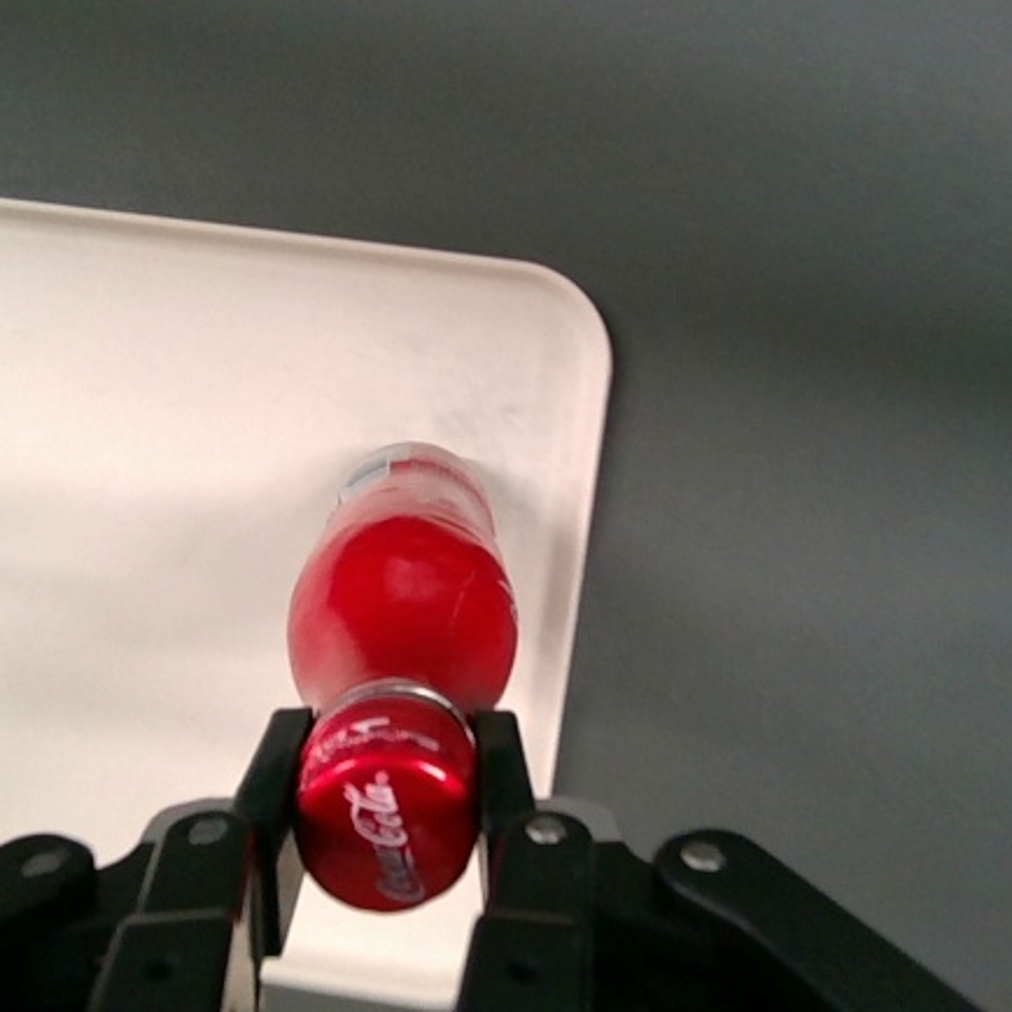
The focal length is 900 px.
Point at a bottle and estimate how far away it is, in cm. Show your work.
Pixel: (399, 605)
Endpoints: (297, 681), (509, 672)
Size in pixels = sqrt((509 - 297)^2 + (681 - 672)^2) = 212 px
Real size ≈ 4.3 cm
Distance = focal length * real size / size in pixels = 900 * 4.3 / 212 = 18.3 cm
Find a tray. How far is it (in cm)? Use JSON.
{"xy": [17, 453], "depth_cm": 33.0}
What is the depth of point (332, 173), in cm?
32.4
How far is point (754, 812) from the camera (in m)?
0.326
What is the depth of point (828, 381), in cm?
32.1
